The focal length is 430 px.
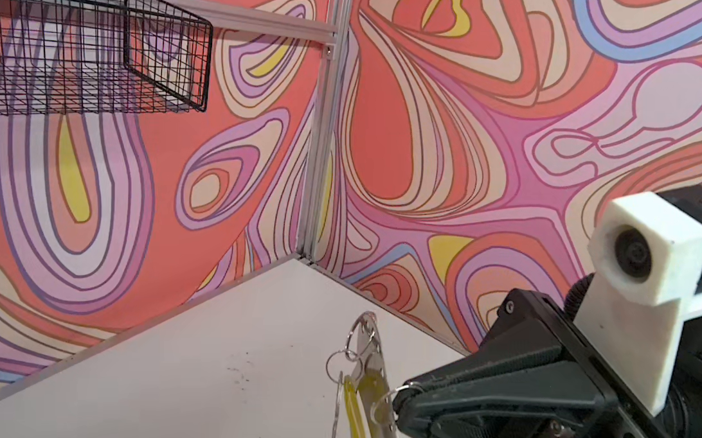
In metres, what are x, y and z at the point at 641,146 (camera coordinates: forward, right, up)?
(0.604, 0.432, 0.101)

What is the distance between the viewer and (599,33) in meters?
0.605

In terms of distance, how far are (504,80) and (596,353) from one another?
597 millimetres

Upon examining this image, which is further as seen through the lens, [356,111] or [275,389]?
[356,111]

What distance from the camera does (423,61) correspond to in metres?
0.781

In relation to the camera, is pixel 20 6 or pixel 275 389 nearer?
pixel 20 6

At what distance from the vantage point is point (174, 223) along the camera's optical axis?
0.745m

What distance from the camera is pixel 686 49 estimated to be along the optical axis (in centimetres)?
54.8

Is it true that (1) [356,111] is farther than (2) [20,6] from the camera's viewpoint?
Yes

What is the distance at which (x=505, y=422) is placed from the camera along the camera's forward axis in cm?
19.3

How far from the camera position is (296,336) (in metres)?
0.755

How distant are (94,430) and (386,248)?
1.862 ft

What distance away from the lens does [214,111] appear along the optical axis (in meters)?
0.736

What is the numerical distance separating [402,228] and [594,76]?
0.429 meters

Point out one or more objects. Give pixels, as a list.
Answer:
- yellow tag (357,414)

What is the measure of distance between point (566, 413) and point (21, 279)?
2.154 ft

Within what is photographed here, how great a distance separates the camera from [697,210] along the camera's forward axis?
5.89 inches

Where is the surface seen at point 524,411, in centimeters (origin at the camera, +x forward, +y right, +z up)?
(17.0, 7.2, -7.4)
